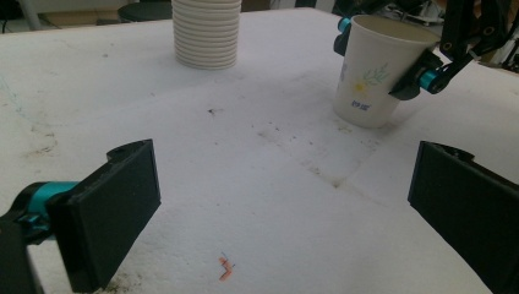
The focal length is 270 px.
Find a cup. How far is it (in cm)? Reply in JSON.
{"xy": [388, 43], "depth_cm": 19.4}
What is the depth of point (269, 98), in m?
0.27
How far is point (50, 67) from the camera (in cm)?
25.2
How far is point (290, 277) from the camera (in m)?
0.12
